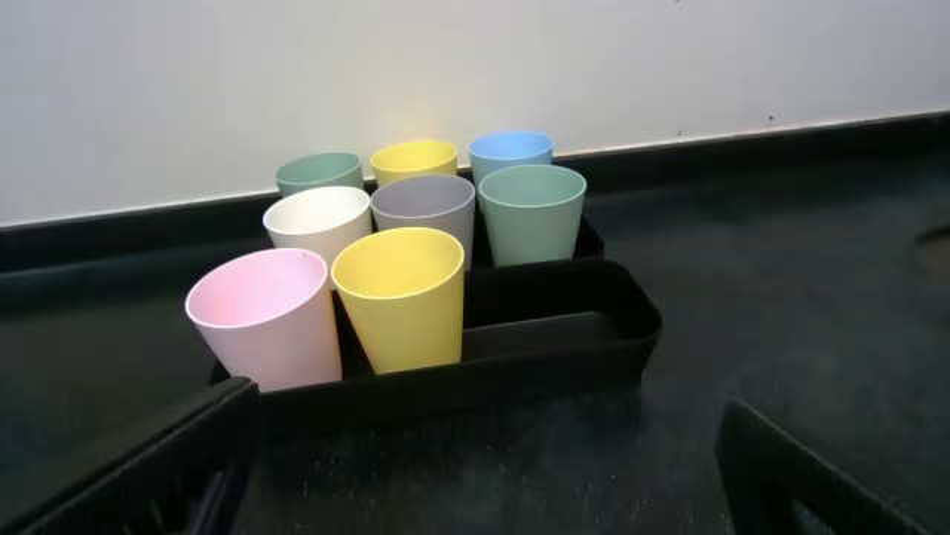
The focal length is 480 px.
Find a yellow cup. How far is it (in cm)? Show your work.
Pixel: (401, 266)
Edges: (392, 229), (413, 367)
Size in the image = sqrt((413 - 392)**2 + (367 - 229)**2) = 140 px
True size ~ 8.6 cm
Distance = focal length * true size / size in the image = 480 * 8.6 / 140 = 29.5 cm
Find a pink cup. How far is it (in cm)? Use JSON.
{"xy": [259, 305], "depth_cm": 29.7}
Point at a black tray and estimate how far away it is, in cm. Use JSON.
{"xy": [561, 317], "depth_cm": 35.1}
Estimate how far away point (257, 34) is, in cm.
40.9
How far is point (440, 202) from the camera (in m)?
0.386
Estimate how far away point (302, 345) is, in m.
0.260
